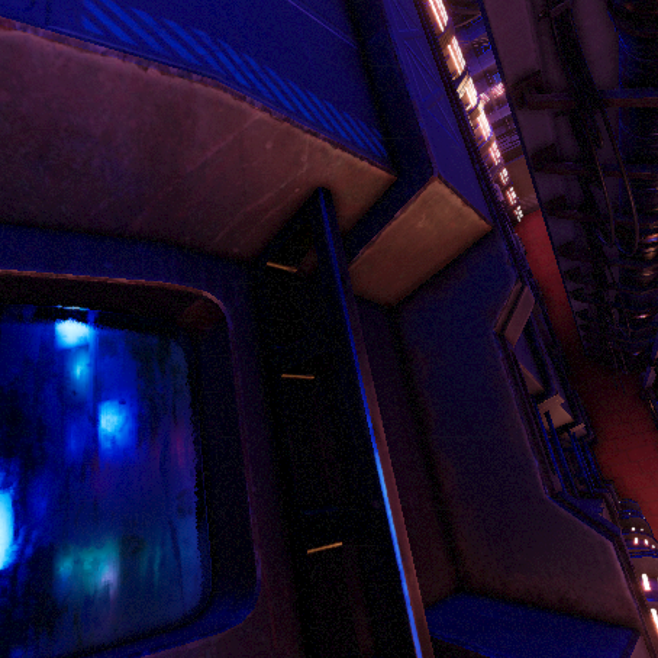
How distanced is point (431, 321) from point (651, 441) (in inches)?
805

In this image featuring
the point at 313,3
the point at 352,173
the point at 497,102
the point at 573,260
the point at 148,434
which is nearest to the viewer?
the point at 148,434

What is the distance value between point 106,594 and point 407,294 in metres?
1.61

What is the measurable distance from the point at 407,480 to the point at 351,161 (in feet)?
3.86

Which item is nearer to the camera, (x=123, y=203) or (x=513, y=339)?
(x=123, y=203)

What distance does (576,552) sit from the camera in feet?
5.14

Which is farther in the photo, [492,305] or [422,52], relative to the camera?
[422,52]

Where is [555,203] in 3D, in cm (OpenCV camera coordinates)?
(393, -215, 823)

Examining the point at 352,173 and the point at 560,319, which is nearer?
the point at 352,173

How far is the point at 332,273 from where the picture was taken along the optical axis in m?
1.51

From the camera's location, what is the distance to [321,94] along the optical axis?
1.58 meters

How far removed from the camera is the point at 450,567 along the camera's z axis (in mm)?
1744

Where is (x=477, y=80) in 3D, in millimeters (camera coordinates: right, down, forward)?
(10938, -18269, 35346)

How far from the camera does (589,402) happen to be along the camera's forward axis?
1942 centimetres

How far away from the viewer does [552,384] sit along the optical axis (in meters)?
6.22

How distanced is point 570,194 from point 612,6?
4038mm

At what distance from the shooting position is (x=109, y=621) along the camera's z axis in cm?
123

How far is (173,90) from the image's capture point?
1.23 metres

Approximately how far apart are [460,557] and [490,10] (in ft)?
17.2

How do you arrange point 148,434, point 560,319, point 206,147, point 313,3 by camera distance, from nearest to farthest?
point 206,147
point 148,434
point 313,3
point 560,319

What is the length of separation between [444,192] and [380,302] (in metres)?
0.59

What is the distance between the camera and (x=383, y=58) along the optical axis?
187 cm

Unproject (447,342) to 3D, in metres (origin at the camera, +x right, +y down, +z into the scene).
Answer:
(0.51, 0.06, 2.01)
